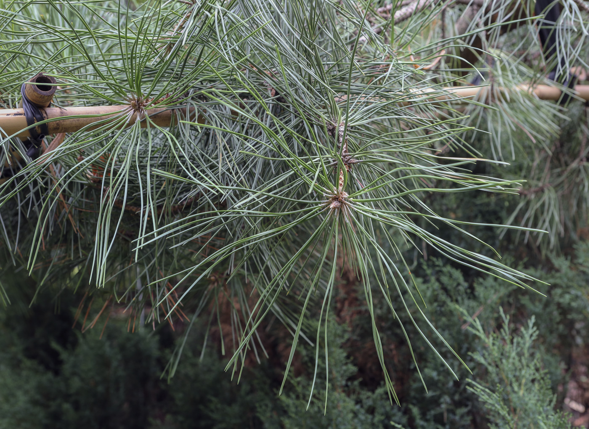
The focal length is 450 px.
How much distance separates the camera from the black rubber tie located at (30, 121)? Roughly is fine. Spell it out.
Eighteen inches.
